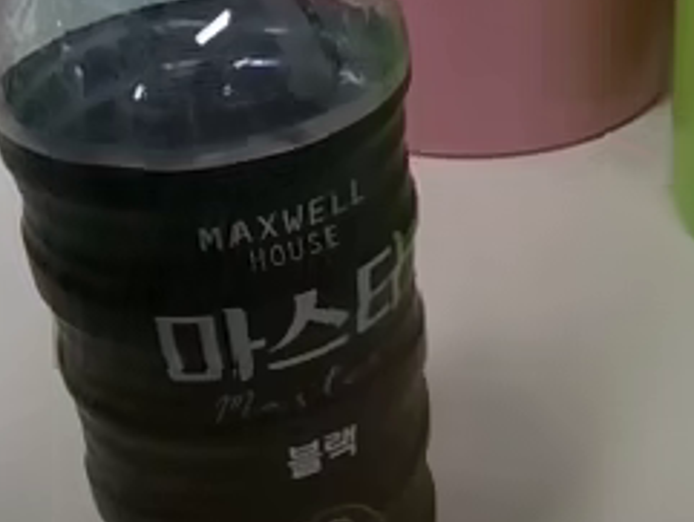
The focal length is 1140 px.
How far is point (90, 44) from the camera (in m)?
0.159
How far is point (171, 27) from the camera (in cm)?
15.9
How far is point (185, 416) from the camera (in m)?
0.183
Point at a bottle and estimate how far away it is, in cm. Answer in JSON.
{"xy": [200, 116], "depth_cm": 15.9}
